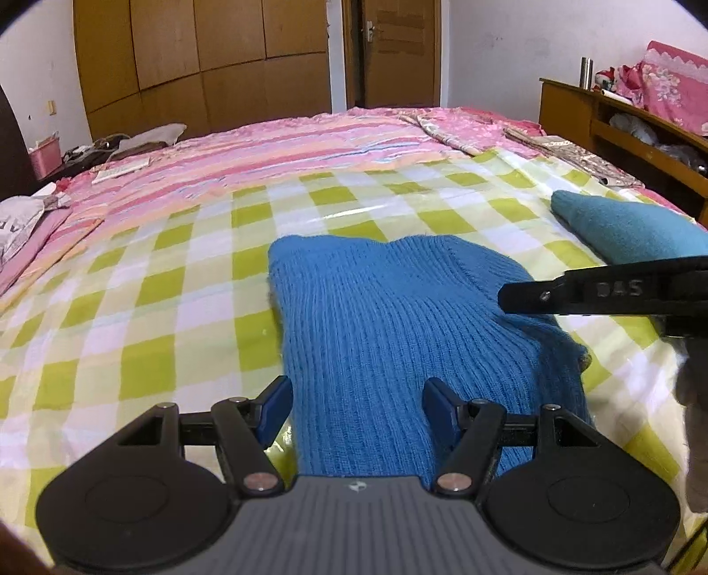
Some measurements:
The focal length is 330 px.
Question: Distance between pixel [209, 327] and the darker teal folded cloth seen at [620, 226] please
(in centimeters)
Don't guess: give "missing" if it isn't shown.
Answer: Straight line: 44.5 cm.

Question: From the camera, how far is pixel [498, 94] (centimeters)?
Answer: Depth: 200.1 cm.

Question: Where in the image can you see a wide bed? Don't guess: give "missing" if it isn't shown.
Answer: [310, 137]

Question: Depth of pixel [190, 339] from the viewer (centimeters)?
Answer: It's 25.0 cm away.

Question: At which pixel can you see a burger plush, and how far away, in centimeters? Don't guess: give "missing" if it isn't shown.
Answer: missing

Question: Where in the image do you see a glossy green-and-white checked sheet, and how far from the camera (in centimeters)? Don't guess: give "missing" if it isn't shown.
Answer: [155, 283], 30.9 cm

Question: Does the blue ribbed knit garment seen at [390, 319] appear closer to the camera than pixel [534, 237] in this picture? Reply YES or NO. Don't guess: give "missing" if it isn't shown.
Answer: YES

